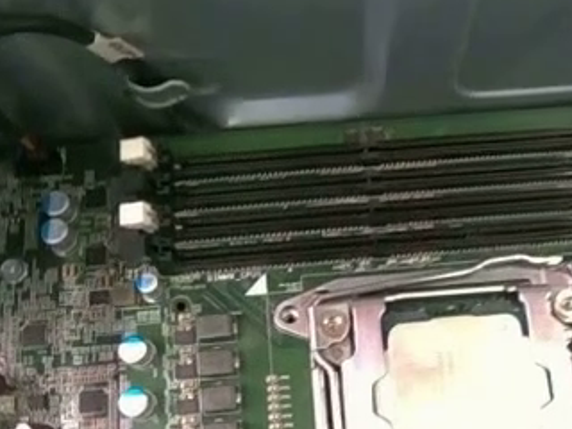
| metal-framed socket in view | Yes |
| the spot at [74, 210] distance from lens (centimetres) | 23 |
